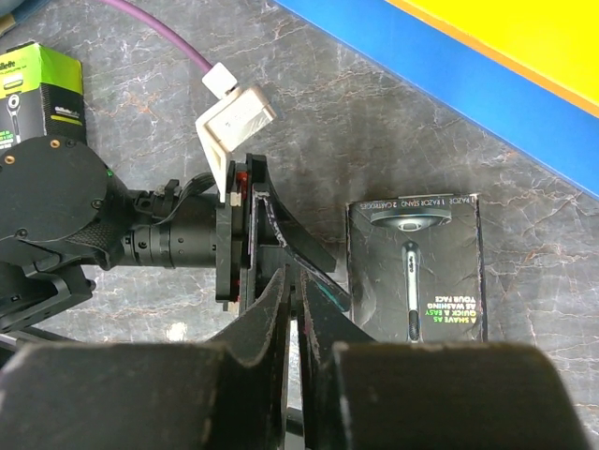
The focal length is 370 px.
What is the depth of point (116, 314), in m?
0.448
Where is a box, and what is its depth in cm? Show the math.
Location: (415, 247)
Edge pixels: (348, 274), (482, 266)
Apparent size = √((482 - 348)² + (274 - 266)²) = 134 px
True size ≈ 9.9 cm
Distance from the camera = focal length × true size / apparent size = 370 × 9.9 / 134 = 27.3 cm
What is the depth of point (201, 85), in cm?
39.5
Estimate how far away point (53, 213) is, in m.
0.181
